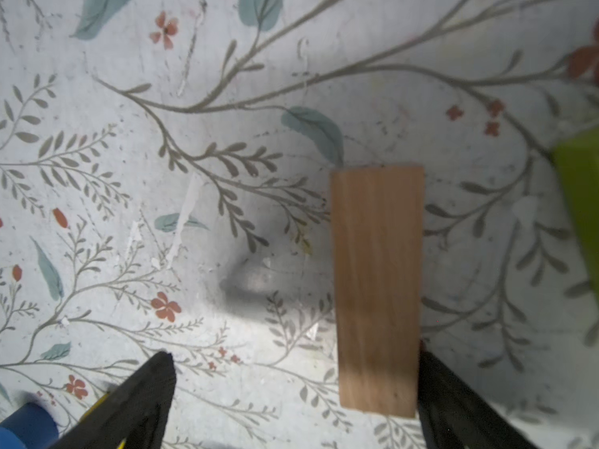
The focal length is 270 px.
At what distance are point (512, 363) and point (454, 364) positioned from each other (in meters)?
0.017

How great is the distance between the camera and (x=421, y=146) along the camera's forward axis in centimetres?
8.0

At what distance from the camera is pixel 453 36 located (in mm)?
71

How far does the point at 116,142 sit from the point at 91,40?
0.112 ft

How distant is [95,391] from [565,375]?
0.209m

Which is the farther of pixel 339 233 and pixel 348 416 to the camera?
pixel 348 416

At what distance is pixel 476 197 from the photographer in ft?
0.263

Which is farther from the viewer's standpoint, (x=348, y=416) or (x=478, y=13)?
(x=348, y=416)

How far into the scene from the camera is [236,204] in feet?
0.325

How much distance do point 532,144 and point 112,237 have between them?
0.155 metres

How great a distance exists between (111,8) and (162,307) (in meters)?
0.110

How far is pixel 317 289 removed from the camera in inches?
3.94

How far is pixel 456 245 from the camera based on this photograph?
8.5 cm

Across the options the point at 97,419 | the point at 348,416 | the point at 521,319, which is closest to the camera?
the point at 97,419

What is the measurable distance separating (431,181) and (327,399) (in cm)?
9.0

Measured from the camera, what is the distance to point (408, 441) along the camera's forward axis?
10.8 cm

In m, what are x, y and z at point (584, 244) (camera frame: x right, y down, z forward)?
(0.078, 0.005, 0.075)

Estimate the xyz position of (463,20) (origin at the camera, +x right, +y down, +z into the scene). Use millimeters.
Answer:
(43, -50, 70)

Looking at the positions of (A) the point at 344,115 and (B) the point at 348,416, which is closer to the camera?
(A) the point at 344,115

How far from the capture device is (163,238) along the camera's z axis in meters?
0.111

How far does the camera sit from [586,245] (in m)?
0.075

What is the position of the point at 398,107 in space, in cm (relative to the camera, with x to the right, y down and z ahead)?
(2.9, -3.2, 7.8)

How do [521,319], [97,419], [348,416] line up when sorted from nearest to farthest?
1. [97,419]
2. [521,319]
3. [348,416]
